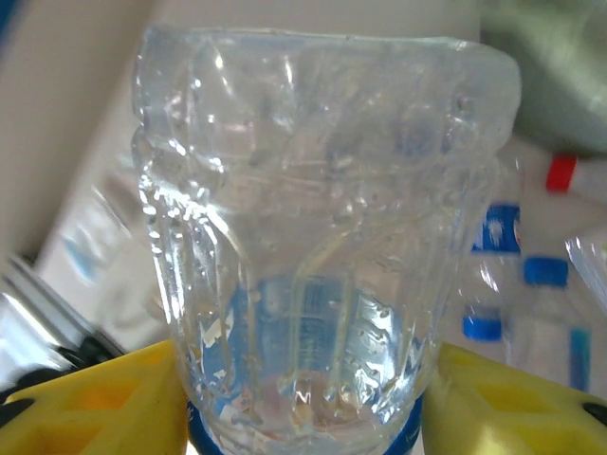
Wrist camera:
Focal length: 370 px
Query: So is the red cap at (561, 173) further from the camera than 14 cm, would you say?
Result: yep
Query: am i right that pixel (483, 294) is further from camera than pixel (54, 391)
Result: yep
Query: Depth comparison between pixel (555, 251) and pixel (75, 386): which is farther?
Result: pixel (555, 251)
Query: Is pixel (546, 27) farther from the camera than pixel (600, 208)?
Result: nope
